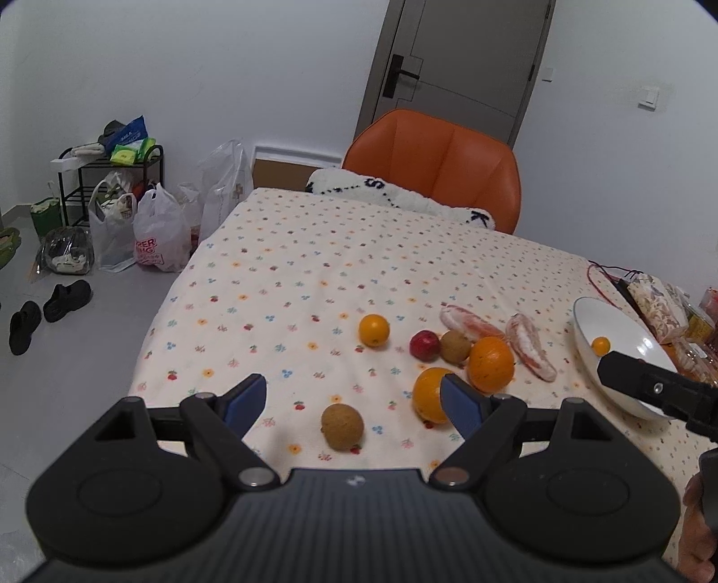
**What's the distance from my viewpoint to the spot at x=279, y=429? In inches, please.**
About 7.5 in.

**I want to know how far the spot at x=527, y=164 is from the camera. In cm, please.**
About 150.4 cm.

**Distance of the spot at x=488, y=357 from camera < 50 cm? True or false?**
True.

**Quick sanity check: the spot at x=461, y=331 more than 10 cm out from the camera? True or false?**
True.

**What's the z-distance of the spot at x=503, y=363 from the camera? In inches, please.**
About 9.3 in.

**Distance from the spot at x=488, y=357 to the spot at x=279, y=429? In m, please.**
About 0.160 m.

